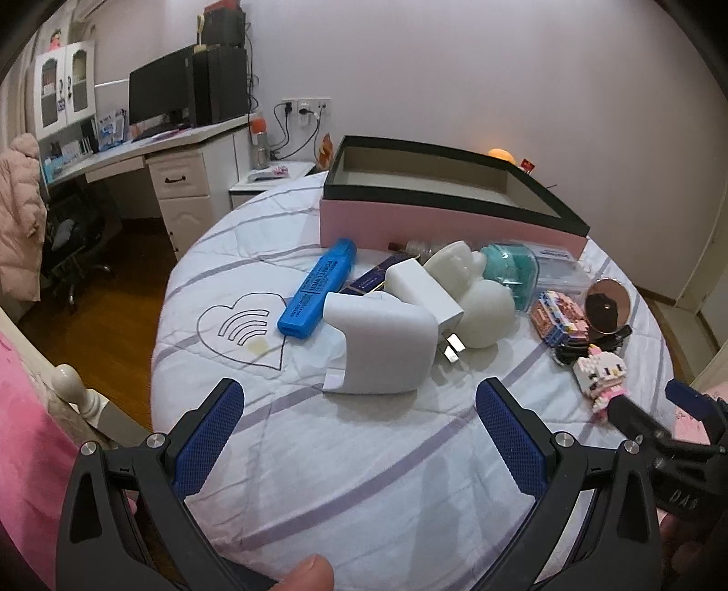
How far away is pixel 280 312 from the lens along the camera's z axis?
0.596 feet

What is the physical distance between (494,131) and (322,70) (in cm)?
87.6

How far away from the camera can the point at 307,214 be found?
28.6 cm

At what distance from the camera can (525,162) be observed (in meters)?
1.12

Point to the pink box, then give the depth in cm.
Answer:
(437, 223), 22.5 cm

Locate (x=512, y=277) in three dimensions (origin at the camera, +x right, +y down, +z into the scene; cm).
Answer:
(11.1, -1.6, 17.9)

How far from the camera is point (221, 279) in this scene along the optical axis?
0.20m

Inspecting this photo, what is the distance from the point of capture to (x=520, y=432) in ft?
0.23

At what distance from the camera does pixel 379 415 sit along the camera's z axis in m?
0.13

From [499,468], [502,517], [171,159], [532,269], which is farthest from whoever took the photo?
[171,159]

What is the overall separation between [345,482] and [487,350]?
0.12 metres

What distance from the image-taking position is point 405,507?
9.9 cm

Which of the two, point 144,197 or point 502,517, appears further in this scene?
point 144,197

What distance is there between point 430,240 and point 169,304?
0.22 m

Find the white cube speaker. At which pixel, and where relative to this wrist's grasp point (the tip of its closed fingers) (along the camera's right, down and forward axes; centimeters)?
(379, 343), offset (1.0, -1.6, -0.8)

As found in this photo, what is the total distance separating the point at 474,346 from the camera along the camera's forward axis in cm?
16.3

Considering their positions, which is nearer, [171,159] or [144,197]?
[171,159]

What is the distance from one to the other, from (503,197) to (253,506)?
0.48 m

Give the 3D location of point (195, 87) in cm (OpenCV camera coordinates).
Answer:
(-66.9, -88.0, 76.0)
